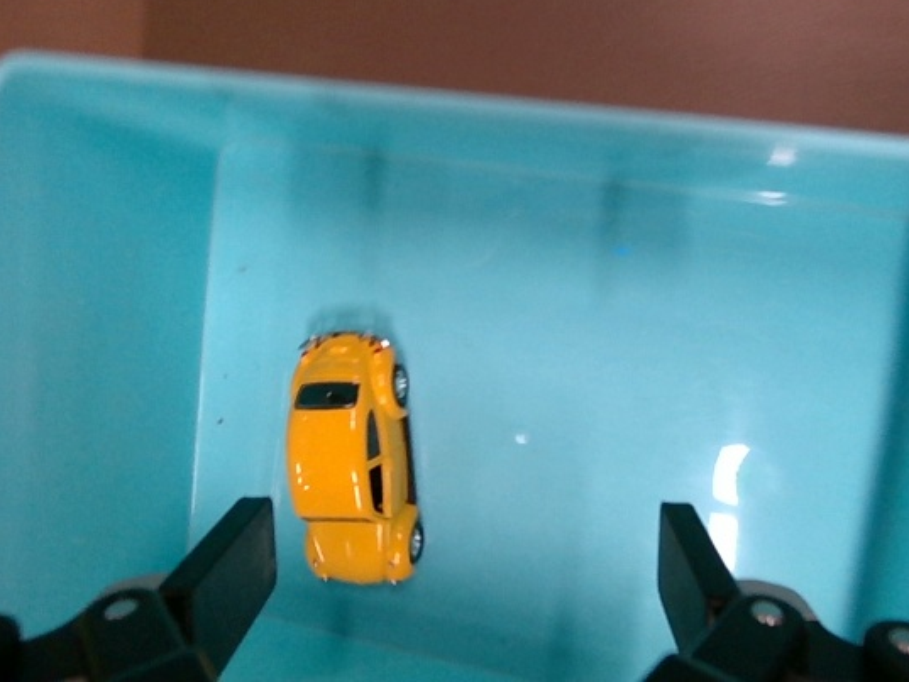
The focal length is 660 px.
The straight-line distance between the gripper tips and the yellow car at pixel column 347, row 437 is ten centimetres.
